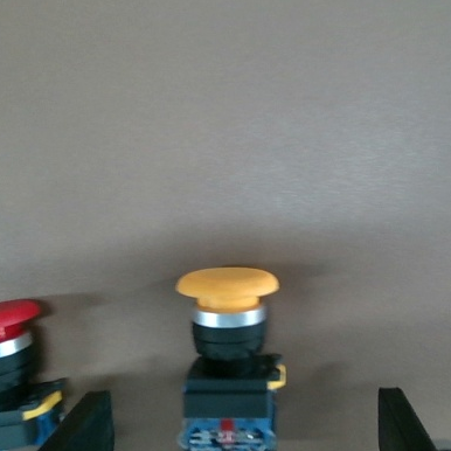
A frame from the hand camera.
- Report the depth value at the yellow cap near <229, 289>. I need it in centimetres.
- About 17.2 centimetres.
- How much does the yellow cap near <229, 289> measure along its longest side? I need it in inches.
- around 1.5 inches
